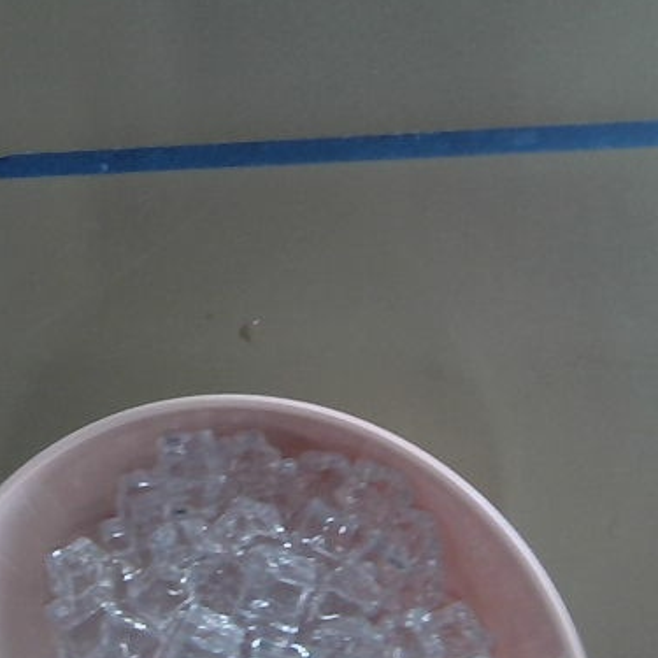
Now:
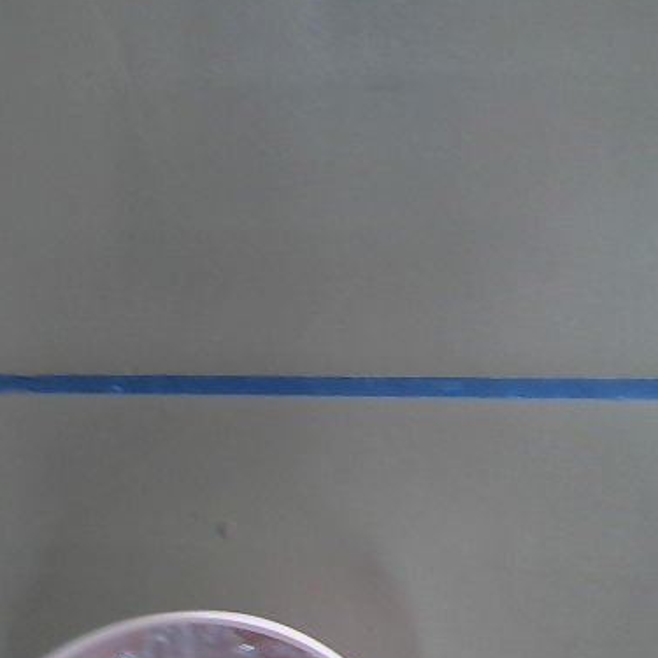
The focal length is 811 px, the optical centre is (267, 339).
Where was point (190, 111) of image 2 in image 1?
out of view
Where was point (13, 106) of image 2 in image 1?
out of view
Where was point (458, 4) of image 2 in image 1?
out of view
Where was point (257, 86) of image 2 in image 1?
out of view
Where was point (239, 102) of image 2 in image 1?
out of view
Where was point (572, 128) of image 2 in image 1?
out of view
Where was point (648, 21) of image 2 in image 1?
out of view
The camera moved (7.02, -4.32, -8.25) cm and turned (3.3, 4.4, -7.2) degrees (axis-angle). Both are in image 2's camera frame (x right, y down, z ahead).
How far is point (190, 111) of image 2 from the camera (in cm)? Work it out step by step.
Match in image 1: out of view, so can't triangulate
Estimated depth ≈ 41.9 cm
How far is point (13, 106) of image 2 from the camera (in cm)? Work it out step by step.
Match in image 1: out of view, so can't triangulate
Estimated depth ≈ 42.2 cm
